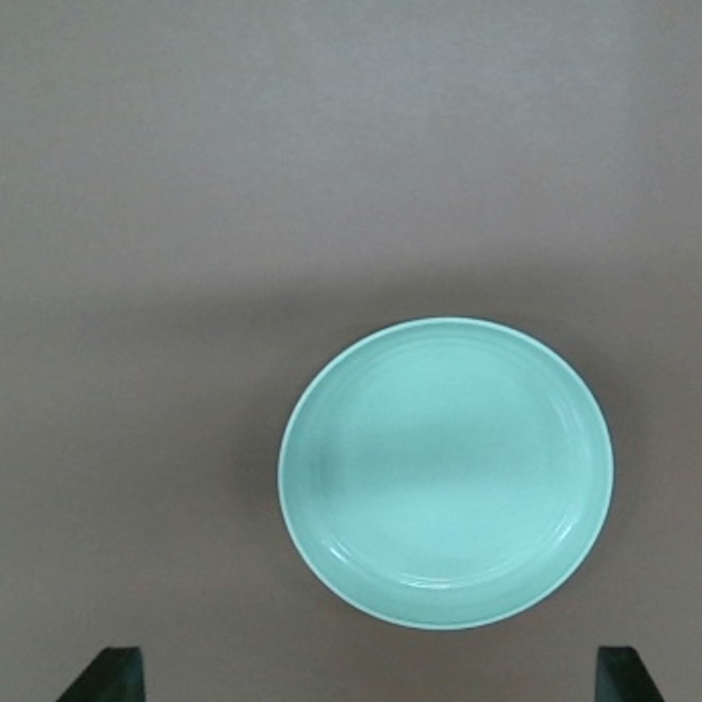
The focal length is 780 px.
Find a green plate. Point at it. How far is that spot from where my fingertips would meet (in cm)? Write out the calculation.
Where the fingertips would meet: at (371, 665), depth ≈ 16.4 cm
Green plate: at (447, 471), depth ≈ 47.9 cm
Forward = object depth - fingertip depth = 47.9 - 16.4 = 31.5 cm
Right of the fingertips ≈ 2.7 cm
Down from the fingertips ≈ -0.1 cm
Distance = sqrt(forward^2 + right^2 + down^2) = sqrt(31.5^2 + 2.7^2 + (-0.1)^2) = 31.6 cm
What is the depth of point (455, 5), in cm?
42.0
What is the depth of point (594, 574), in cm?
50.4
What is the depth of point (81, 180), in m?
0.434
